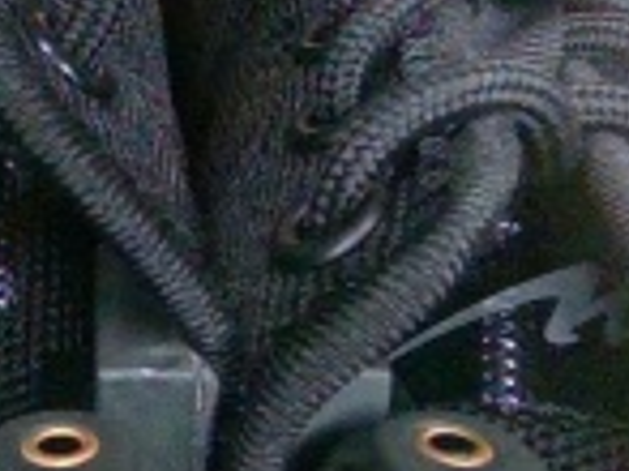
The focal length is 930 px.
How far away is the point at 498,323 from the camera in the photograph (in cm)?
10.0

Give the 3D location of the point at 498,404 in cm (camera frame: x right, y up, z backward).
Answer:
(1.8, -1.7, -9.8)

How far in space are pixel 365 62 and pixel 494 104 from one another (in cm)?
1.3

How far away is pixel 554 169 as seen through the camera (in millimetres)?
97

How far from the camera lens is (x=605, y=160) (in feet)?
0.32

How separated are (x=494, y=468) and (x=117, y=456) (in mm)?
30

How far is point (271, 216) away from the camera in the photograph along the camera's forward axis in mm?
95

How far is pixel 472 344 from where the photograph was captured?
0.10 m

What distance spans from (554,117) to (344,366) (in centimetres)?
3.1

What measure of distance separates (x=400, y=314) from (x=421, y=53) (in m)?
0.03

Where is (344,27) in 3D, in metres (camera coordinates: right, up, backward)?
(0.002, 0.021, -0.097)

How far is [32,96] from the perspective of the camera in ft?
0.27

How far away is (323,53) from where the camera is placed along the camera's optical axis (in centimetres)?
9.7

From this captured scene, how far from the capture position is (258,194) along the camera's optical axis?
0.318 feet

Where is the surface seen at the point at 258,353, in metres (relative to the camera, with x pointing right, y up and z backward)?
(-0.006, -0.011, -0.089)

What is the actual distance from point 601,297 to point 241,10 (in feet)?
0.18

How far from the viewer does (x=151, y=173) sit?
9.4 cm
